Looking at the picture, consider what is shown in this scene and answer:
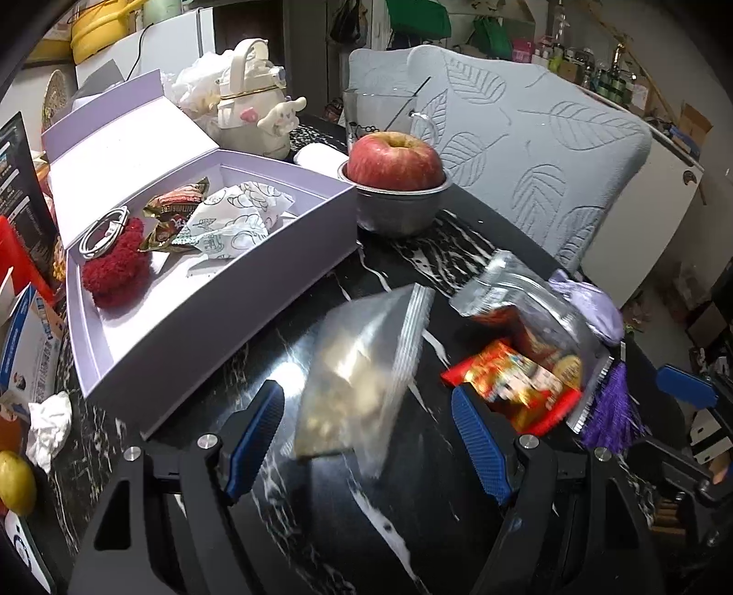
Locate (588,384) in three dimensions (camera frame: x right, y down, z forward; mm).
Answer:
(148, 49, 139)

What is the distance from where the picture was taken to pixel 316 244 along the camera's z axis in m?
0.185

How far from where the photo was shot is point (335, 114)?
196.2cm

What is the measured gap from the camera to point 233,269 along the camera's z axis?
0.449 feet

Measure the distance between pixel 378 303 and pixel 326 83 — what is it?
3.179 metres

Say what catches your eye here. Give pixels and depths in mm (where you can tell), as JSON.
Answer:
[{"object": "lavender box", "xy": [238, 293], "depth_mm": 148}, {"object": "clear zip bag", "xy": [362, 366]}, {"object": "black marble table", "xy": [412, 540], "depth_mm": 102}]

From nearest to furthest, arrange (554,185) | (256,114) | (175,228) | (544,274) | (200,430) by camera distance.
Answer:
(200,430), (175,228), (544,274), (256,114), (554,185)

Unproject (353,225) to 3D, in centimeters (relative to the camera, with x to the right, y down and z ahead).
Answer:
(-0.9, -6.5, 21.0)

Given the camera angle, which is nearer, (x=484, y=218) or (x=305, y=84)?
(x=484, y=218)

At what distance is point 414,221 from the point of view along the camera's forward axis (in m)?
0.217

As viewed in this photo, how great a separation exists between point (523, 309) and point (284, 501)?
16.2cm

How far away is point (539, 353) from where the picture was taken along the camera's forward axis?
13.6cm

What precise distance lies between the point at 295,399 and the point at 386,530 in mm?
87

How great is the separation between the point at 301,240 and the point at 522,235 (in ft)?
0.750

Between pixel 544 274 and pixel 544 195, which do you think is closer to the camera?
pixel 544 274

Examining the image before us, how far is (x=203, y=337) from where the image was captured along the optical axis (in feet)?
0.454

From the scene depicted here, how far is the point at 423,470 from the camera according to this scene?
12.6 centimetres

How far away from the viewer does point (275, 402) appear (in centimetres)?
10.3
